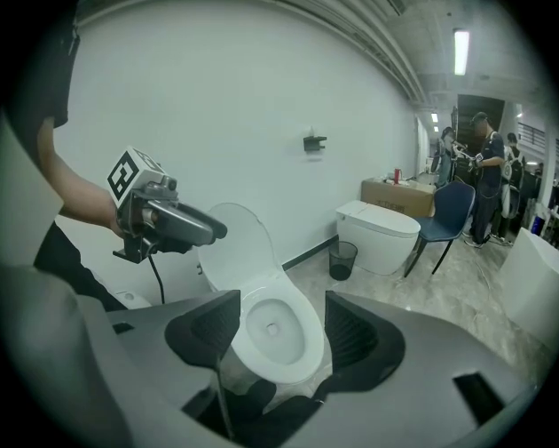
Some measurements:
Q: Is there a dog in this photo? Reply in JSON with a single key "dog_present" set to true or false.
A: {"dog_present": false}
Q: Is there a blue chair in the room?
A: Yes, there is.
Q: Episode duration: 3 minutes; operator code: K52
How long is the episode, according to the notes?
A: 3 minutes
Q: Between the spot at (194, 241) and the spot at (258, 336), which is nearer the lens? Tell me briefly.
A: The spot at (194, 241) sits closer.
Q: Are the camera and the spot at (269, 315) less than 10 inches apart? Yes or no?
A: No.
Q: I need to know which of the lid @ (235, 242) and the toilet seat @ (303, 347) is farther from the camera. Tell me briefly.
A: The lid sits farther back.
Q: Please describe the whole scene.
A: A gripper with dark ridged fingers faces an open white toilet beside a plain pale wall, while a person on the left has a handheld device with a black-and-white marker cube. Further back are another white toilet-like fixture, a black bin, a cardboard box and a blue chair on a shiny floor. Several people are standing in the background on the right.
